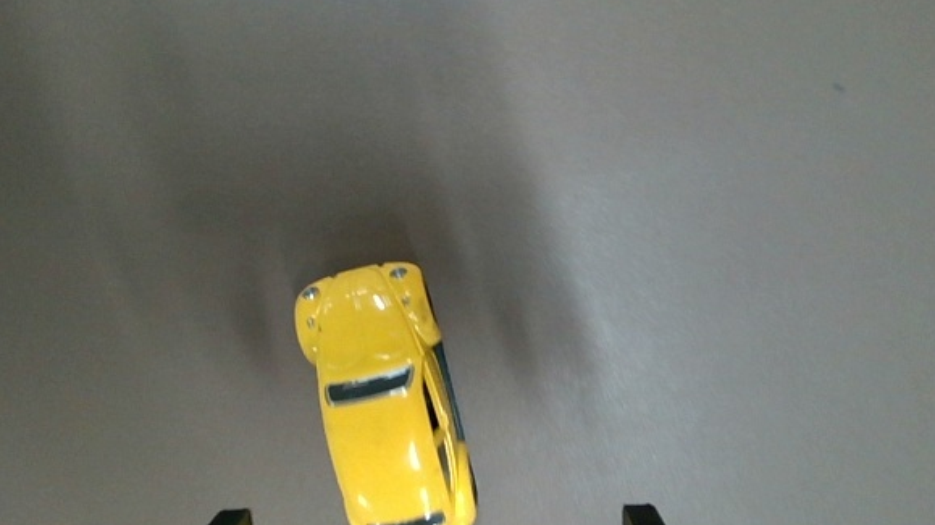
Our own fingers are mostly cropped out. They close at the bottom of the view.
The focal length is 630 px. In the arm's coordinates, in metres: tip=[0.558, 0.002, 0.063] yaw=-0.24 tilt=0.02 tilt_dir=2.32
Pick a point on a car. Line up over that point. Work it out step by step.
Car: at (368, 331)
Going straight down, the gripper lands at: (448, 465)
Offset right in the image ≈ -0.022 m
Offset up in the image ≈ 0.045 m
Image right, in the arm's axes = (cos(yaw), sin(yaw)) = (cos(-0.24), sin(-0.24)) = (0.971, -0.238)
Image up, in the arm's axes = (-sin(yaw), cos(yaw)) = (0.238, 0.971)
Move = offset right × image right + offset up × image up = -0.022 × (0.971, -0.238) + 0.045 × (0.238, 0.971) = (-0.011, 0.049) m
Target = tip + move = (0.558, 0.002) + (-0.011, 0.049) = (0.547, 0.051) m
Length of the move = √((-0.011)² + 0.049²) = 0.050 m
Lined up before moving (within 0.02 m)? 0.050 ≥ 0.02, so no
